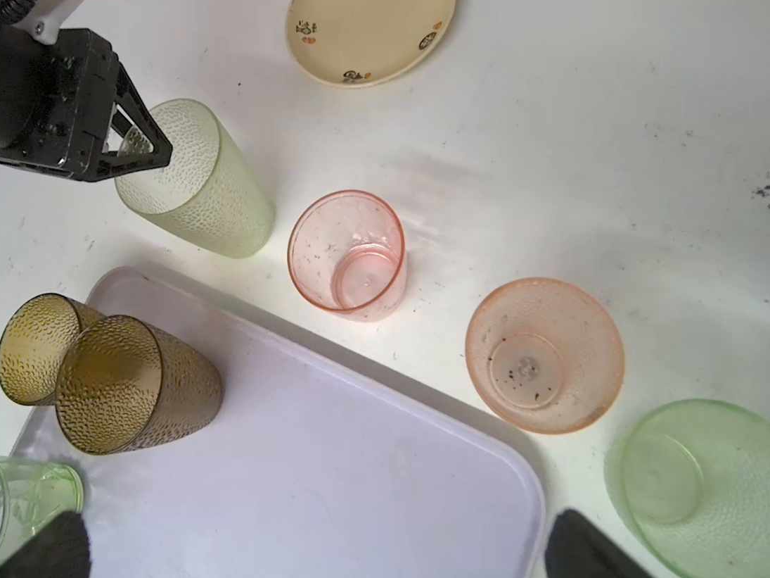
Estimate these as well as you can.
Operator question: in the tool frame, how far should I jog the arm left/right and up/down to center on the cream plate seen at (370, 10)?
Shift 0.044 m to the right and 0.089 m up.
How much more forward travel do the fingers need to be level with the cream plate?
It's 0.420 m.
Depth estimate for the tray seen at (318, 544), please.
I'd say 0.315 m.
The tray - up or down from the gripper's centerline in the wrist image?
Needs to go down.
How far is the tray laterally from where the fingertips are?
0.001 m to the left.
